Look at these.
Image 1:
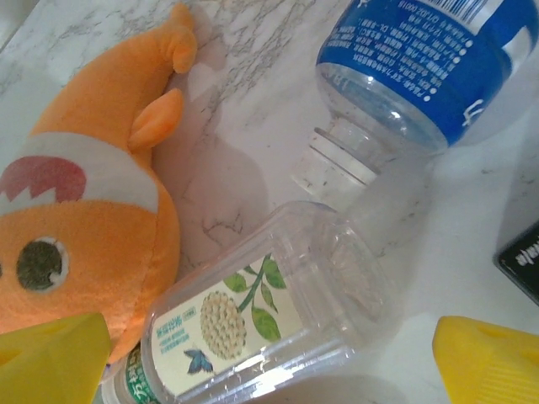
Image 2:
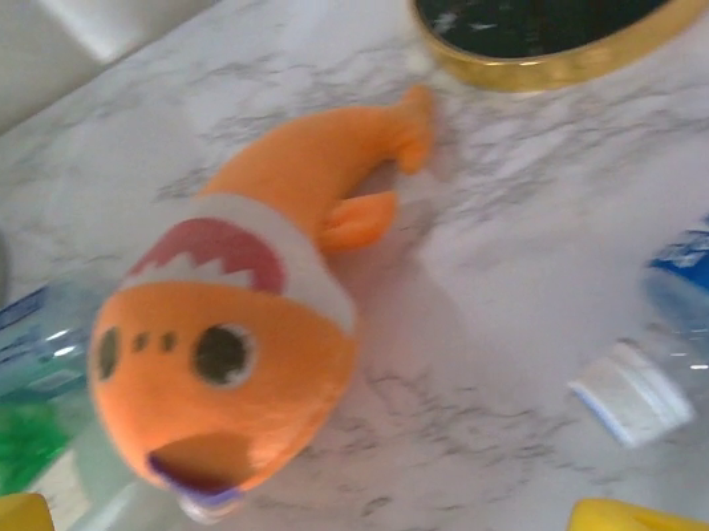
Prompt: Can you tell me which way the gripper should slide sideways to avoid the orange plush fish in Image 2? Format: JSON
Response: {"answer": "right"}

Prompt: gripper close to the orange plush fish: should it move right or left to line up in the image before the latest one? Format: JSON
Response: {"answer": "left"}

